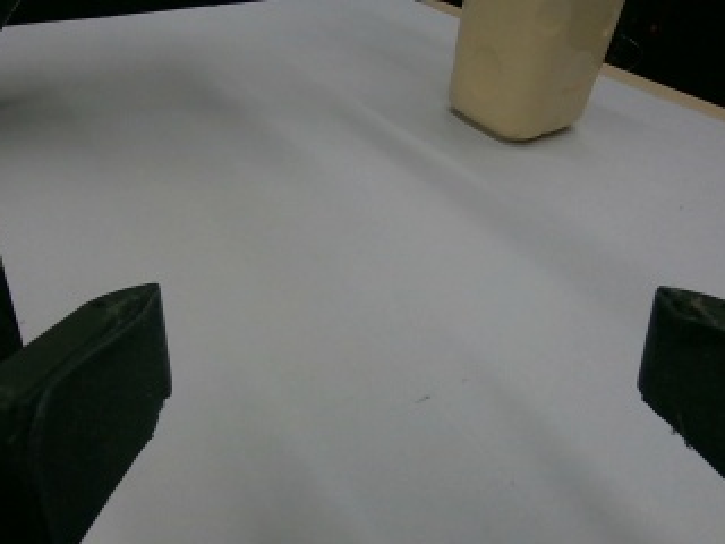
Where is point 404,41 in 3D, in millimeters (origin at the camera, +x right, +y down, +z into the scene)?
(44, -243, 518)

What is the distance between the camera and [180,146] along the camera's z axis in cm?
32.3

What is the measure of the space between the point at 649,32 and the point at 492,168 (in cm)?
189.3

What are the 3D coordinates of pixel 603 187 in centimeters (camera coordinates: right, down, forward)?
(15.4, -5.4, 31.3)

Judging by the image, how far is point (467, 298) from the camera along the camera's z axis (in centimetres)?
22.9

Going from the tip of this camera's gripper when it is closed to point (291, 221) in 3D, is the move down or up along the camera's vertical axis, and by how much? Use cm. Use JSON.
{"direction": "up", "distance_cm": 3.4}

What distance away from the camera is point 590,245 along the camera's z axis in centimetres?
26.4

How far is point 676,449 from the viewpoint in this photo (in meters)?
0.175

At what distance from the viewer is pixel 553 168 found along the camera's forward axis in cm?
32.6

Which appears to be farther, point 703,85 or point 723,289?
point 703,85

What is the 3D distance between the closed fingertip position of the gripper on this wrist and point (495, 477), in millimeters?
89

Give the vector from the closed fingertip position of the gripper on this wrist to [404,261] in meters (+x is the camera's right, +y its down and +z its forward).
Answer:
(0.012, -0.011, 0.134)

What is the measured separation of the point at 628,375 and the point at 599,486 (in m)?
0.055

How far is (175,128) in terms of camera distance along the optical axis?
343 millimetres

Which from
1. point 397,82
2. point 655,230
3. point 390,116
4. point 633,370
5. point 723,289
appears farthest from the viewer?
point 397,82

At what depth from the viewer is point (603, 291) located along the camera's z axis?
0.237 meters

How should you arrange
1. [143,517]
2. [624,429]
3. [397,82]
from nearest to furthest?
[143,517], [624,429], [397,82]

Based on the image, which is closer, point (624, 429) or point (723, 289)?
point (624, 429)

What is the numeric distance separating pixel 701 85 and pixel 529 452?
6.363ft

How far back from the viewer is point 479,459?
16.9cm

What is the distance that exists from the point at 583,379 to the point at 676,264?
0.108 metres

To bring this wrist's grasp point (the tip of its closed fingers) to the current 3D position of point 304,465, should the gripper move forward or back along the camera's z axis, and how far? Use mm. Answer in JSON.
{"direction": "forward", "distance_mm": 52}

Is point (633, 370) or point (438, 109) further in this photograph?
point (438, 109)

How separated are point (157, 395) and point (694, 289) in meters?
0.255

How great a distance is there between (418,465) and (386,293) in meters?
0.084

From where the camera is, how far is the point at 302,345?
0.666ft

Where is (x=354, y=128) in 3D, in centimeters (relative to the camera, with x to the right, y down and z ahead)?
(-0.6, -10.5, 35.8)
